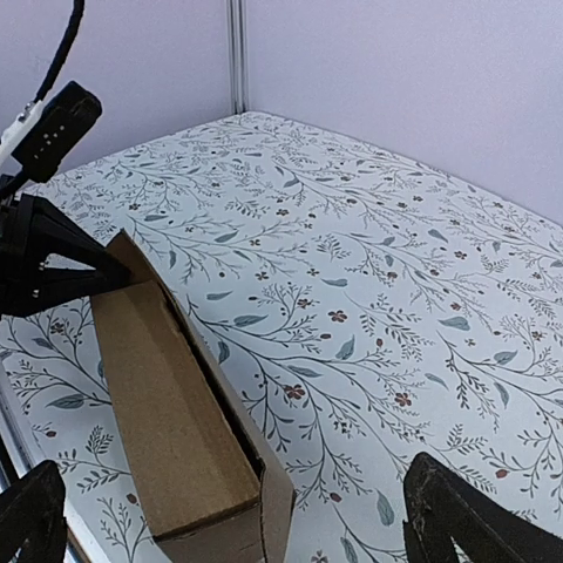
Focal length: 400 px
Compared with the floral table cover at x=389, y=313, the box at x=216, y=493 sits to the left in the photo.
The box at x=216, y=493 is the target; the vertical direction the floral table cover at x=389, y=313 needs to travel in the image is down.
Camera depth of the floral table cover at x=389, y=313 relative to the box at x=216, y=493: farther.
